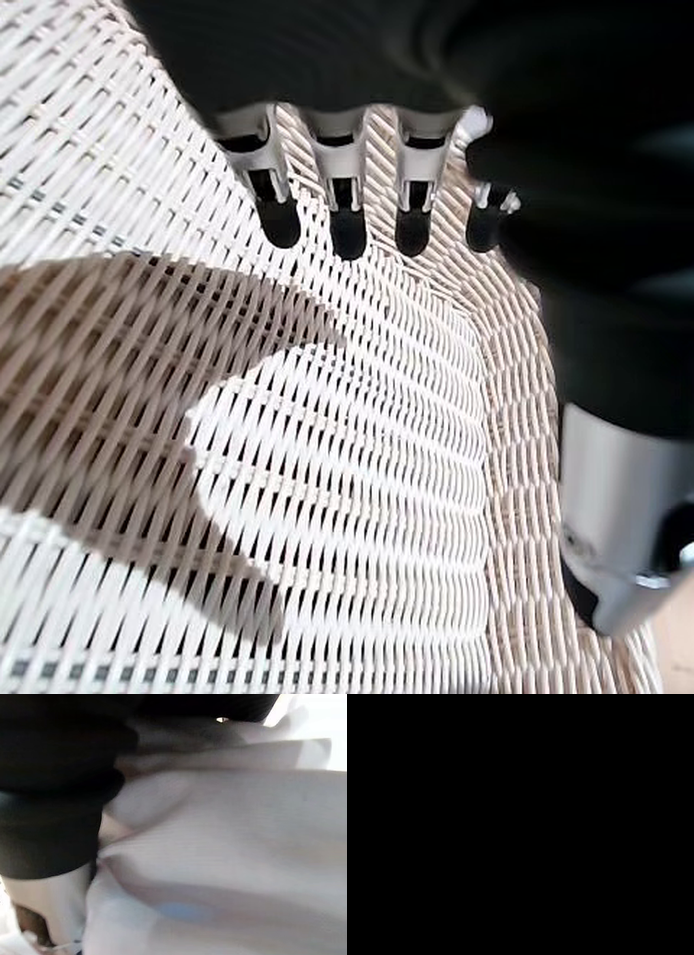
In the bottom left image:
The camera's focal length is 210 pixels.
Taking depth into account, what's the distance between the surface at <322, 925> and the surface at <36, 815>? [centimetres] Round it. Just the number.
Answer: 11
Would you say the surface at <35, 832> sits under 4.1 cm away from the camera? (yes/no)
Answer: No.
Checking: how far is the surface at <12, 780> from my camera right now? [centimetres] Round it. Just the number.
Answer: 8
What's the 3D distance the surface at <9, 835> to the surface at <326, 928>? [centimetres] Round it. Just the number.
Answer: 12
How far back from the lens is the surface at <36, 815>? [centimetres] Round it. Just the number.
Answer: 8
